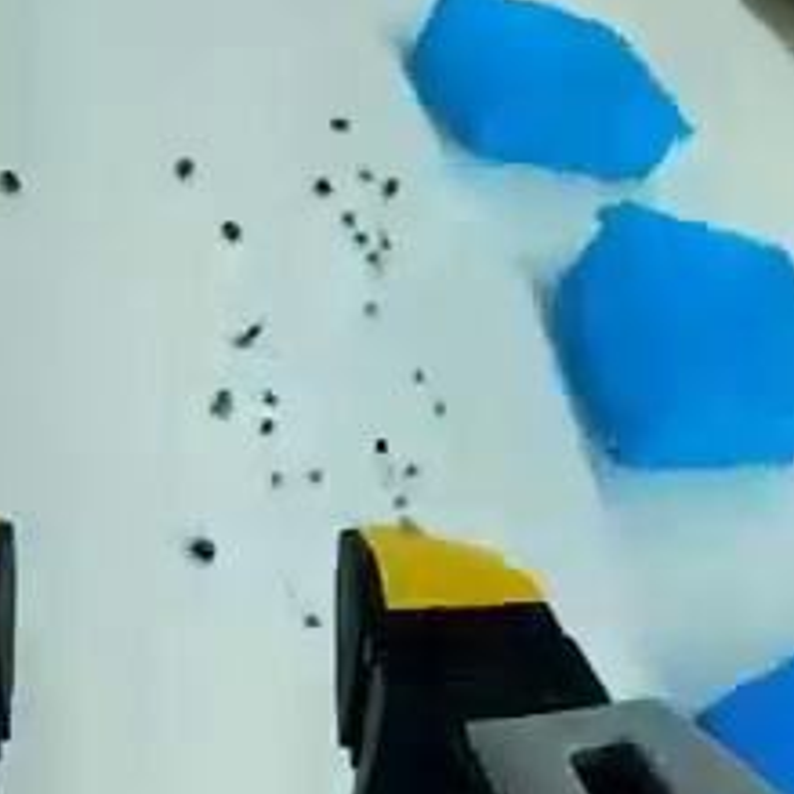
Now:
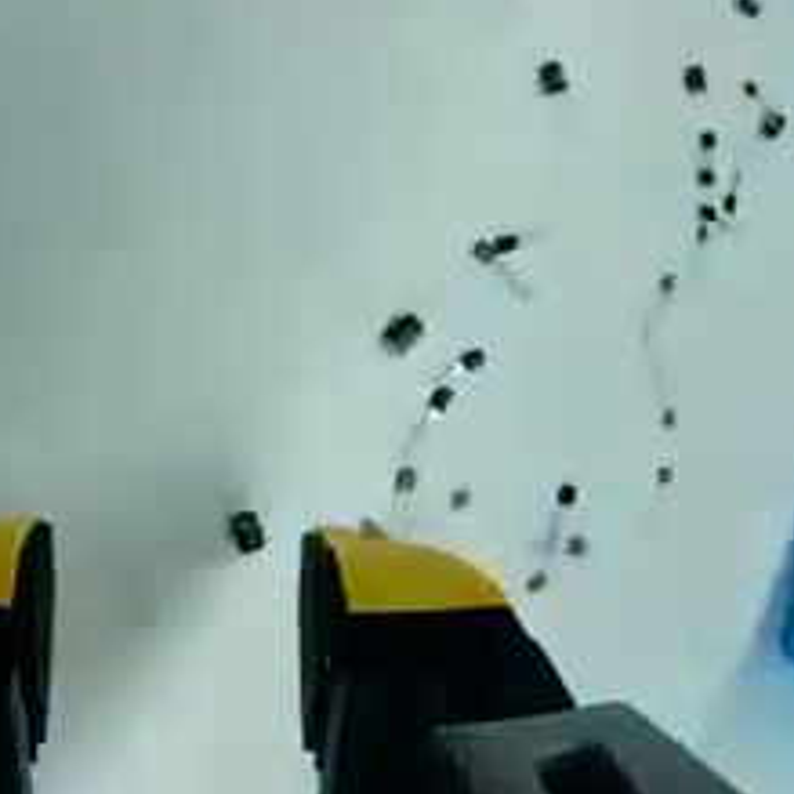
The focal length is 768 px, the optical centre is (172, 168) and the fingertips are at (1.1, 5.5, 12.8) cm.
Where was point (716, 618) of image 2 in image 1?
[554, 468]
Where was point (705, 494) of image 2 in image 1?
[481, 404]
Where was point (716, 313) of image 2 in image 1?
[414, 305]
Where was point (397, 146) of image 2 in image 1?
[157, 307]
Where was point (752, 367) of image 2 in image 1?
[460, 324]
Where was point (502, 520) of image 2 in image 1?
[350, 477]
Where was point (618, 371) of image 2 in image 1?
[368, 365]
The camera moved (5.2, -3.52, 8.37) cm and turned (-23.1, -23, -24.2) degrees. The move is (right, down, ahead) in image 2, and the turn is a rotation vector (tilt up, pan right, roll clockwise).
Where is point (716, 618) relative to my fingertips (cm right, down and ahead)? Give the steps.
Same point in image 1: (554, 468)
Lens distortion: too large to triangulate
Depth ≈ 15.0 cm
Right of the camera ≈ 15.6 cm
Down from the camera ≈ 13.0 cm
Offset = (right, down, depth) - fingertips = (15.6, 13.0, 15.0) - (1.1, 5.5, 12.8) = (14.5, 7.5, 2.2) cm
Between the fingers? no
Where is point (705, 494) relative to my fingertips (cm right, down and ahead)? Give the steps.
Same point in image 1: (481, 404)
Lens distortion: too large to triangulate
Depth ≈ 16.1 cm
Right of the camera ≈ 14.8 cm
Down from the camera ≈ 9.1 cm
Offset = (right, down, depth) - fingertips = (14.8, 9.1, 16.1) - (1.1, 5.5, 12.8) = (13.7, 3.6, 3.3) cm
Between the fingers? no
